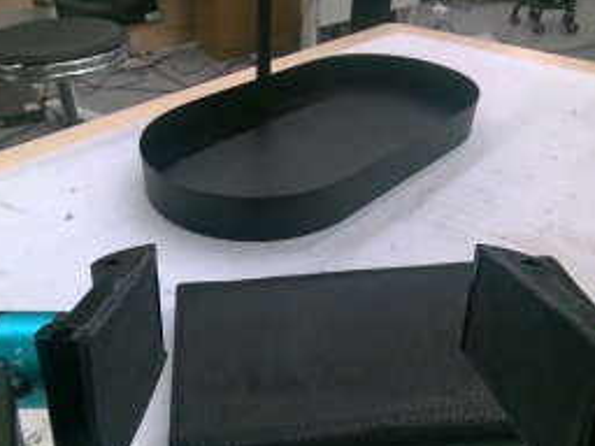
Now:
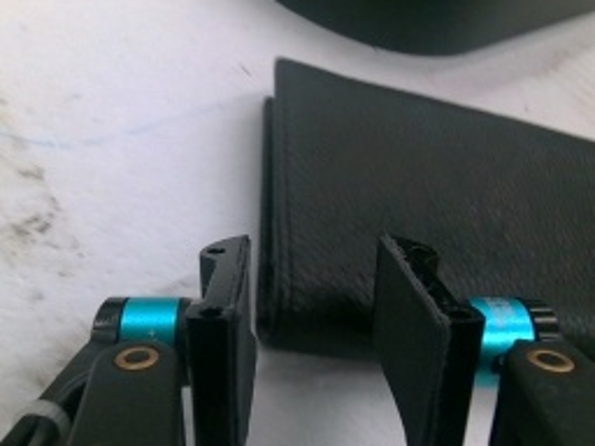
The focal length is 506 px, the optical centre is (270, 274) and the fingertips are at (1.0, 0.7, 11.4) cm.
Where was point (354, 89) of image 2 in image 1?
[233, 289]
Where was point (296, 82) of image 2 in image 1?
[189, 298]
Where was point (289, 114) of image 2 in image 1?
[183, 323]
